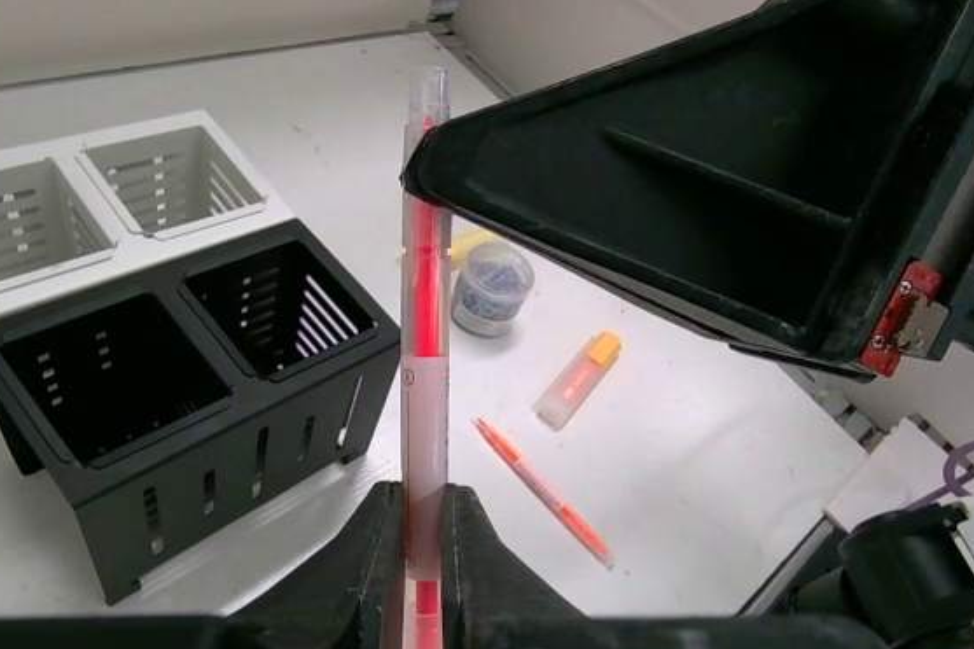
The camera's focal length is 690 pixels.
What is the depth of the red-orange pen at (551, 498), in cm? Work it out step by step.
Physical span ~ 14.6 cm
Endpoints: (477, 419), (612, 563)
Span in the image = sqrt((612 - 477)**2 + (563 - 419)**2) = 197 px
Depth = focal length * physical span / span in the image = 690 * 14.6 / 197 = 51.1 cm
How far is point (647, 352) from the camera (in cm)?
63.1
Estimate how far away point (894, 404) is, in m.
0.69
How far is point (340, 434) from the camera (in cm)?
42.9
